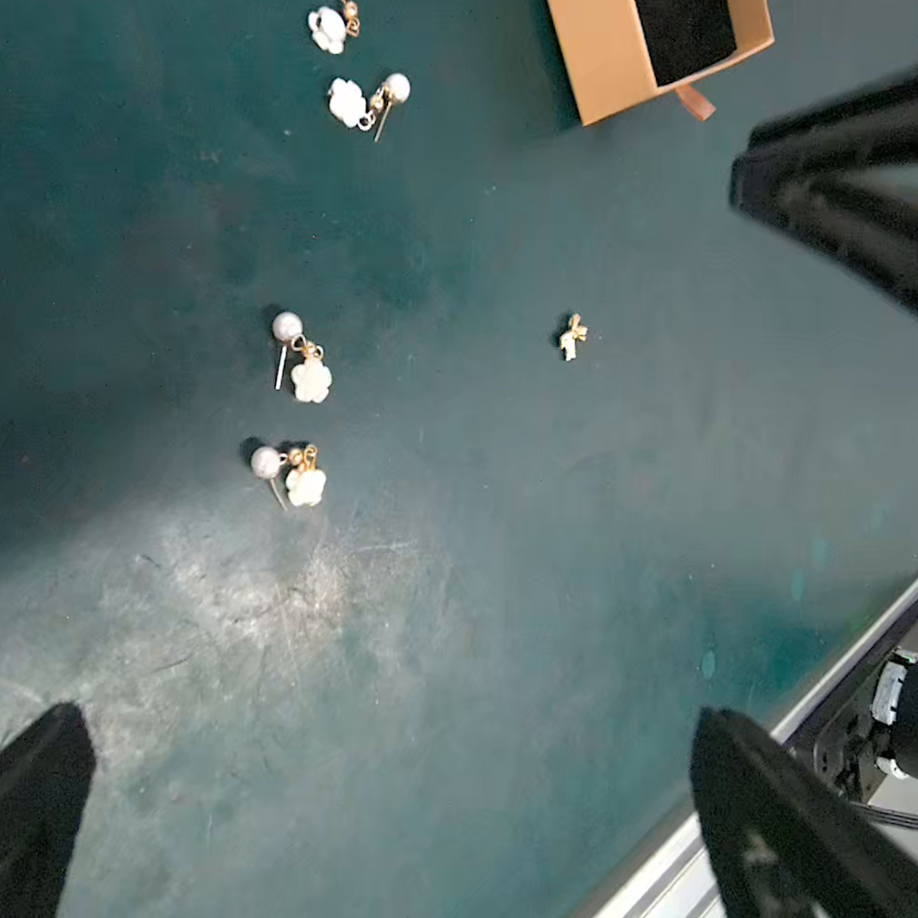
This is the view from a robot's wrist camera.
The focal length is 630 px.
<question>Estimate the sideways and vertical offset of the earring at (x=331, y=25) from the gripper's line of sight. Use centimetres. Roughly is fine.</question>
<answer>Move 2 cm left and 10 cm up to align with the earring at (x=331, y=25).</answer>
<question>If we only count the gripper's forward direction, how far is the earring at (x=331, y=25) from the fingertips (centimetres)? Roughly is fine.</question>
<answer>14 cm more.</answer>
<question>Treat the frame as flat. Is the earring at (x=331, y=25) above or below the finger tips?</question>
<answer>In the frame, the earring at (x=331, y=25) is above the finger tips.</answer>
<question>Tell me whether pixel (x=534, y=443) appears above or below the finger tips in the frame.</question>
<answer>Pixel (x=534, y=443) appears above the finger tips in the frame.</answer>
